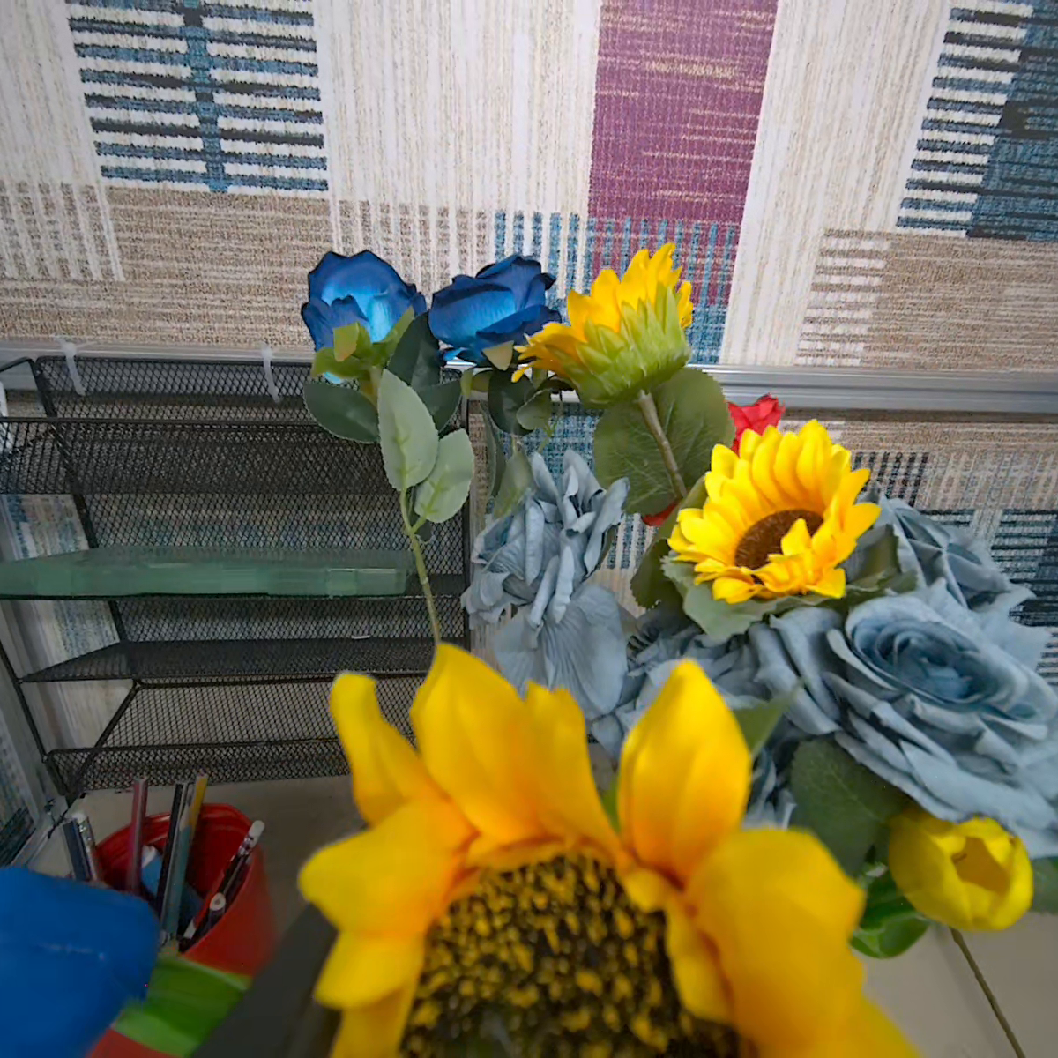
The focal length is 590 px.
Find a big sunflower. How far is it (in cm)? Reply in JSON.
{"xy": [531, 927], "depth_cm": 6.6}
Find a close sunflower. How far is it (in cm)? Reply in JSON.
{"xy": [619, 346], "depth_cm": 23.3}
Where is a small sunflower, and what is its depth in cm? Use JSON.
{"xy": [783, 560], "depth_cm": 18.1}
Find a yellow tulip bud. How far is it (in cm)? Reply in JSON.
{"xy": [959, 868], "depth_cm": 15.9}
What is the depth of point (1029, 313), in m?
0.566
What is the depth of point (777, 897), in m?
0.063
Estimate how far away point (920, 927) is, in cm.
21.3
